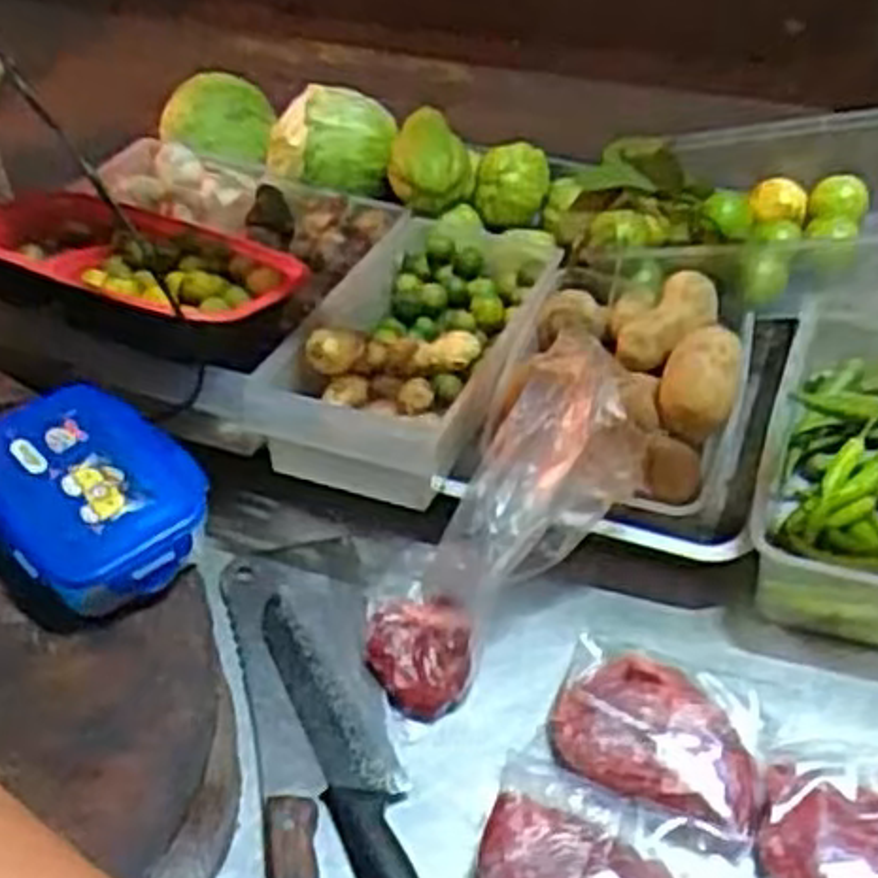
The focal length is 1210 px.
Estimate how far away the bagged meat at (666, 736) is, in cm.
72.2
